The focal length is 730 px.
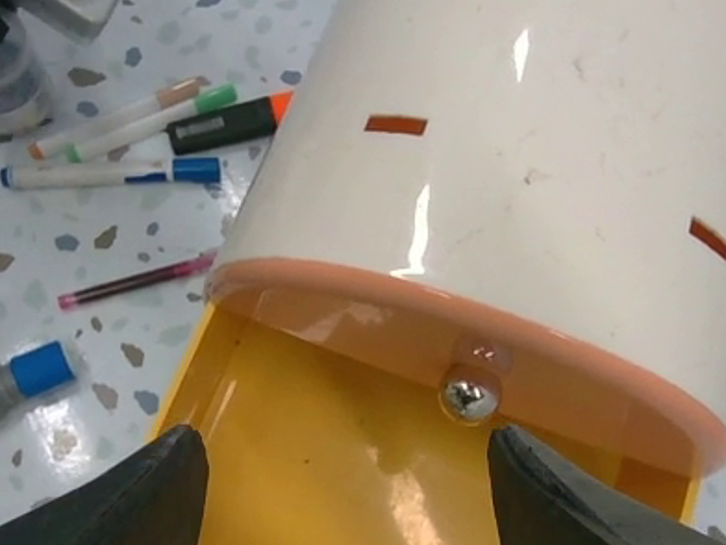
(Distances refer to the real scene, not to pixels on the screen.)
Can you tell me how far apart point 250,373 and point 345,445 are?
0.195 feet

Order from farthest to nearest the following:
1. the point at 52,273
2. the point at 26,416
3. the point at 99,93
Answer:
the point at 99,93 → the point at 52,273 → the point at 26,416

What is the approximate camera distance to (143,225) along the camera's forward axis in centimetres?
49.3

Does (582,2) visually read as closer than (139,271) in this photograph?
Yes

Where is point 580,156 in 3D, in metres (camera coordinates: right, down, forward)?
(0.071, -0.038, 0.246)

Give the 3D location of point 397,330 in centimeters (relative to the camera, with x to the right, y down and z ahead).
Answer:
(1.2, 2.0, 25.1)

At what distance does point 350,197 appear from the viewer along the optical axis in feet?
0.81

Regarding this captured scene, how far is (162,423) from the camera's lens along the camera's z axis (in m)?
0.28

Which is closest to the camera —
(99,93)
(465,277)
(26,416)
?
(465,277)

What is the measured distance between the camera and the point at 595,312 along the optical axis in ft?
0.74

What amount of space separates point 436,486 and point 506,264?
16.3cm

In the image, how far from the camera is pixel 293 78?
541mm

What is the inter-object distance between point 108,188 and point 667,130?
369 millimetres

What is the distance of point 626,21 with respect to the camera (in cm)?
26.8

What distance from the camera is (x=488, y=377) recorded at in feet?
0.83

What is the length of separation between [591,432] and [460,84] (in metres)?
0.14

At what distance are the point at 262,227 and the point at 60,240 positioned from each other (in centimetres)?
27.6

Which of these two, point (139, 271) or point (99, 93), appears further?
point (99, 93)

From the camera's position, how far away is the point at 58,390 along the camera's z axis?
1.474 ft

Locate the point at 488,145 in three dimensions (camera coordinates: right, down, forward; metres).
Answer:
(0.041, -0.041, 0.246)

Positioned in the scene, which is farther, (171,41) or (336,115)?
(171,41)

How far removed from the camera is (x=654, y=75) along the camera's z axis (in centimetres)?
26.3

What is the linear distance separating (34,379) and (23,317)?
0.183ft
